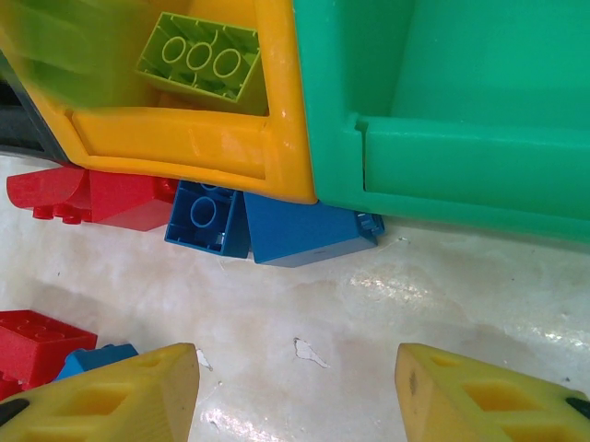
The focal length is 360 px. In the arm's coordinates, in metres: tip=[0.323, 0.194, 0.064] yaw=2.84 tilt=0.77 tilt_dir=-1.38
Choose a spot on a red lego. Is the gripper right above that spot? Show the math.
Red lego: at (35, 341)
Going straight down, the gripper lands at: (354, 340)
Gap right in the picture: about -0.147 m
Gap up in the picture: about -0.003 m
Picture right, in the arm's axes = (cos(yaw), sin(yaw)) = (cos(2.84), sin(2.84)) = (-0.955, 0.297)
Picture up, in the arm's axes = (-sin(yaw), cos(yaw)) = (-0.297, -0.955)
Move = gap right * picture right + gap up * picture up = -0.147 * (-0.955, 0.297) + (-0.003) * (-0.297, -0.955) = (0.141, -0.041) m
Target = tip + move = (0.323, 0.194) + (0.141, -0.041) = (0.464, 0.153) m
Length of the move = sqrt(0.141^2 + (-0.041)^2) = 0.147 m
Lined up (within 0.02 m)? 0.147 >= 0.02, so no
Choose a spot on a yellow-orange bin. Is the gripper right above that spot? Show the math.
Yellow-orange bin: at (172, 140)
Going straight down, the gripper lands at: (354, 340)
Gap right in the picture: about -0.050 m
Gap up in the picture: about 0.072 m
Picture right, in the arm's axes = (cos(yaw), sin(yaw)) = (cos(2.84), sin(2.84)) = (-0.955, 0.297)
Picture up, in the arm's axes = (-sin(yaw), cos(yaw)) = (-0.297, -0.955)
Move = gap right * picture right + gap up * picture up = -0.050 * (-0.955, 0.297) + 0.072 * (-0.297, -0.955) = (0.026, -0.084) m
Target = tip + move = (0.323, 0.194) + (0.026, -0.084) = (0.349, 0.110) m
Length of the move = sqrt(0.026^2 + (-0.084)^2) = 0.088 m
Lined up (within 0.02 m)? 0.088 >= 0.02, so no
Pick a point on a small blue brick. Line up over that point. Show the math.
Small blue brick: at (291, 235)
Going straight down, the gripper lands at: (354, 340)
Gap right in the picture: about -0.012 m
Gap up in the picture: about 0.037 m
Picture right, in the arm's axes = (cos(yaw), sin(yaw)) = (cos(2.84), sin(2.84)) = (-0.955, 0.297)
Picture up, in the arm's axes = (-sin(yaw), cos(yaw)) = (-0.297, -0.955)
Move = gap right * picture right + gap up * picture up = -0.012 * (-0.955, 0.297) + 0.037 * (-0.297, -0.955) = (0.000, -0.039) m
Target = tip + move = (0.323, 0.194) + (0.000, -0.039) = (0.323, 0.155) m
Length of the move = sqrt(0.000^2 + (-0.039)^2) = 0.039 m
Lined up to begin with (within 0.02 m)? 0.039 >= 0.02, so no
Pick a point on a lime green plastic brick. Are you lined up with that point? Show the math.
Lime green plastic brick: at (207, 62)
Going straight down, the gripper lands at: (354, 340)
Gap right in the picture: about -0.048 m
Gap up in the picture: about 0.114 m
Picture right, in the arm's axes = (cos(yaw), sin(yaw)) = (cos(2.84), sin(2.84)) = (-0.955, 0.297)
Picture up, in the arm's axes = (-sin(yaw), cos(yaw)) = (-0.297, -0.955)
Move = gap right * picture right + gap up * picture up = -0.048 * (-0.955, 0.297) + 0.114 * (-0.297, -0.955) = (0.012, -0.123) m
Target = tip + move = (0.323, 0.194) + (0.012, -0.123) = (0.335, 0.071) m
Length of the move = sqrt(0.012^2 + (-0.123)^2) = 0.124 m
Lined up (within 0.02 m)? 0.124 >= 0.02, so no
